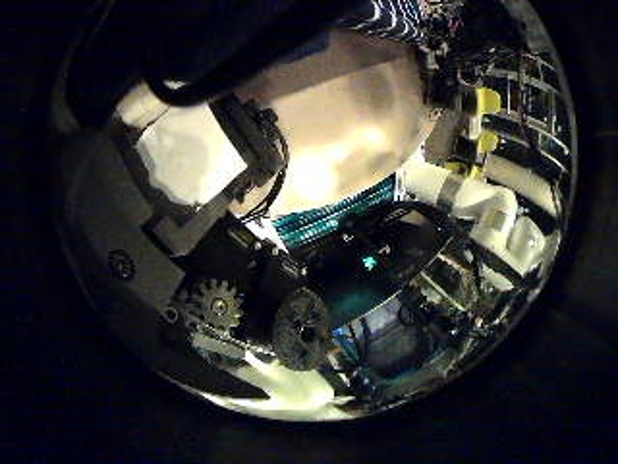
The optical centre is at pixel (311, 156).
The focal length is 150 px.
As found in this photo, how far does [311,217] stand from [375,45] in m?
0.33

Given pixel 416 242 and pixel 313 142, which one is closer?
pixel 313 142

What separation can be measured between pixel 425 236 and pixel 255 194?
1.331 feet

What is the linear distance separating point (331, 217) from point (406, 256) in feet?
0.66

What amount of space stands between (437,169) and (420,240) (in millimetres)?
185

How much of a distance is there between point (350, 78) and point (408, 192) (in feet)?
1.20

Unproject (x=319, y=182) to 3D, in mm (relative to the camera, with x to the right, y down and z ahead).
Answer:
(12, 36, 199)

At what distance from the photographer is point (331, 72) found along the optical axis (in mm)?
162

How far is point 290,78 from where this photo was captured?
5.81 inches

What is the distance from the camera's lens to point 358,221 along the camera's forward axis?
341 millimetres

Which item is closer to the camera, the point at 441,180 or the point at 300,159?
the point at 300,159

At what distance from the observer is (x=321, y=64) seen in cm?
15.5

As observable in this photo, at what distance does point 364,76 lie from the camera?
0.586 feet

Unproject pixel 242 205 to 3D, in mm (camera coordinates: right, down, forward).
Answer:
(-86, 62, 168)

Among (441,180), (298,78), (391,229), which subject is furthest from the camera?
(391,229)

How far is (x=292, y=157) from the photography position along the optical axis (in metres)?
0.17

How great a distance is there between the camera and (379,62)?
18.1cm

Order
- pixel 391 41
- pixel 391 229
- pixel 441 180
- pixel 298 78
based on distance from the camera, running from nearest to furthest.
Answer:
pixel 298 78
pixel 391 41
pixel 441 180
pixel 391 229

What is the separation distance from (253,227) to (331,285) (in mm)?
224

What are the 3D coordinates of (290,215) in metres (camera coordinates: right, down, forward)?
(-0.041, 0.117, 0.276)

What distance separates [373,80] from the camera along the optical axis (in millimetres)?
186

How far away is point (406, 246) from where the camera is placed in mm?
282
